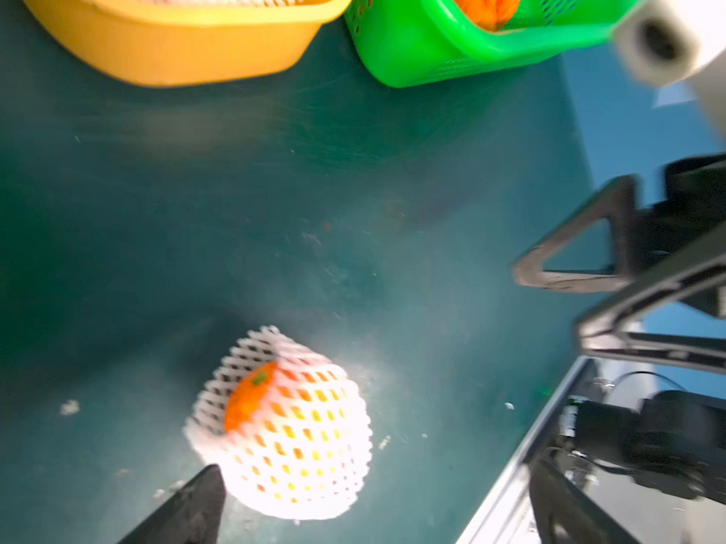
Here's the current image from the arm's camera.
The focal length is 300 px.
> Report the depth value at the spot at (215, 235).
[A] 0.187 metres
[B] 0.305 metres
A
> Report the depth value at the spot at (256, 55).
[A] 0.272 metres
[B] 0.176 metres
B
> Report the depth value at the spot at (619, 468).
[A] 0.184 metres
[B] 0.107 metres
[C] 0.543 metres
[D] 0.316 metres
D
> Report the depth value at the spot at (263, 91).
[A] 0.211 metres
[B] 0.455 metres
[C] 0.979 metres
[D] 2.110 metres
A
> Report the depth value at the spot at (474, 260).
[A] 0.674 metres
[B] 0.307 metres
B
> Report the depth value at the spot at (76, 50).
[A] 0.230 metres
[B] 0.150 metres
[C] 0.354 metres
B
